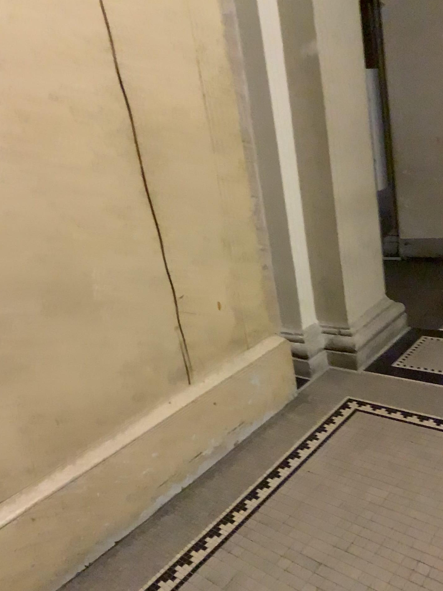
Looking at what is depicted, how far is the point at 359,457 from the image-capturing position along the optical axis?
222 cm

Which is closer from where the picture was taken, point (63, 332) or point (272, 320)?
point (63, 332)

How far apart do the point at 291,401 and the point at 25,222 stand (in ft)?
5.74

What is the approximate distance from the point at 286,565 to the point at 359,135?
244cm

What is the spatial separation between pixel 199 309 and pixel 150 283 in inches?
12.7

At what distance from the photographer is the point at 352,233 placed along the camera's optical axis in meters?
3.08

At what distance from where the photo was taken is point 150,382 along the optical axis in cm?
215

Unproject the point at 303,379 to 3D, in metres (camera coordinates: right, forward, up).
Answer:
(0.49, 3.00, -0.50)

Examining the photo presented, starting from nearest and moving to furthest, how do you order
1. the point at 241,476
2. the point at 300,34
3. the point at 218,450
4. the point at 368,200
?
the point at 241,476 → the point at 218,450 → the point at 300,34 → the point at 368,200

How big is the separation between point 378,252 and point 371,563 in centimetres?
221

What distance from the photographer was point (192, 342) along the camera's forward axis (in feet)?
7.61

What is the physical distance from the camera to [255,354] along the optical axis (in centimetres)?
258

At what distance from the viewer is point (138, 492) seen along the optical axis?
2.06m

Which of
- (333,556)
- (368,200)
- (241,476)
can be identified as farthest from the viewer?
(368,200)

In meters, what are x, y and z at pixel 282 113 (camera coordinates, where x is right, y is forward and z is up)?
(0.34, 2.82, 1.03)

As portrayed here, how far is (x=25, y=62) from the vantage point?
5.41ft

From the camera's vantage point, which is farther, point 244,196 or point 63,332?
point 244,196

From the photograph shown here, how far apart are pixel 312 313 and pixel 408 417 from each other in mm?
916

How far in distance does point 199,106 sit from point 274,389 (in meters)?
1.48

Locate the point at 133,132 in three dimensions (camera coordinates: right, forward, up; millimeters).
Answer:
(-351, 1993, 651)

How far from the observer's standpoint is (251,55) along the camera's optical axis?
2724 millimetres

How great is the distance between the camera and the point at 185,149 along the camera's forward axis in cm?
221

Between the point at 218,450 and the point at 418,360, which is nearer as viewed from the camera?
the point at 218,450
